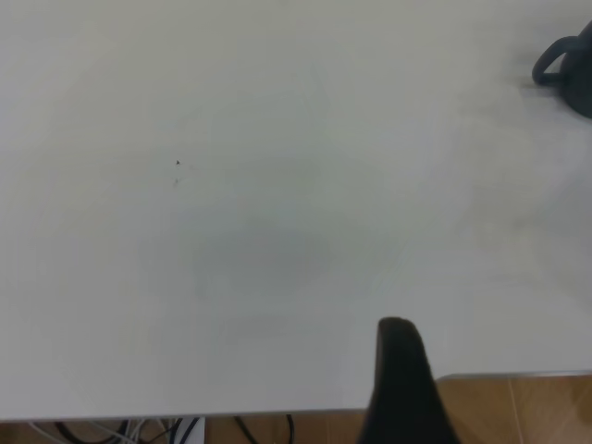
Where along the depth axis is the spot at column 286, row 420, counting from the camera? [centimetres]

Approximately 131.5 cm.

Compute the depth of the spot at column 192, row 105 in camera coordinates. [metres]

Approximately 0.584 m.

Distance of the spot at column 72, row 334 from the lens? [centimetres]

Approximately 47.9 cm.

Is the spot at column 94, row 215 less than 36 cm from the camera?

No.

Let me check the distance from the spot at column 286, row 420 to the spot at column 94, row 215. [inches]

Approximately 36.3 in.

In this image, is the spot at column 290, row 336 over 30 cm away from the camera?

Yes.

